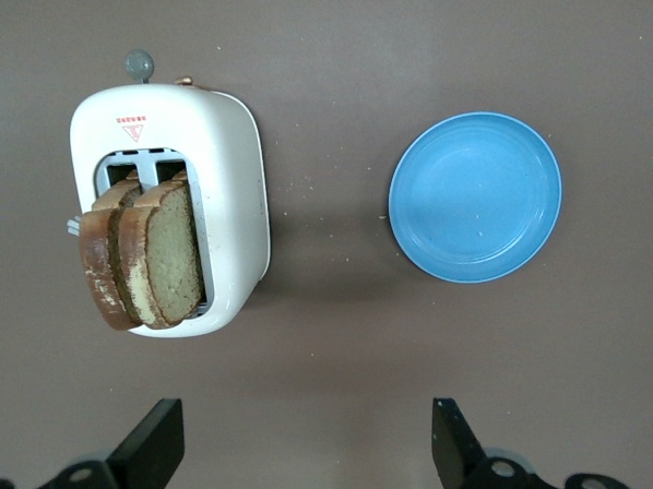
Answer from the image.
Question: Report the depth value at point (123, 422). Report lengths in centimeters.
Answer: It's about 61 cm away.

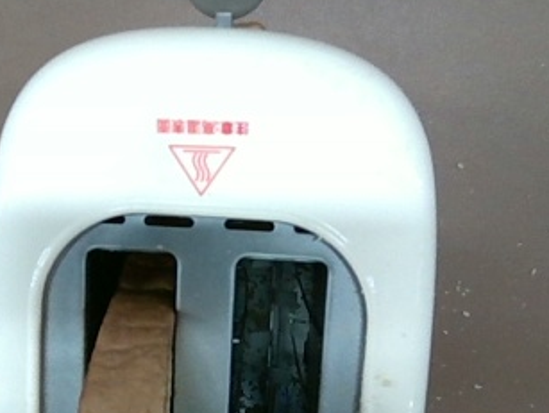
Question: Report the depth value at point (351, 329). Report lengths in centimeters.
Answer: It's about 19 cm away.

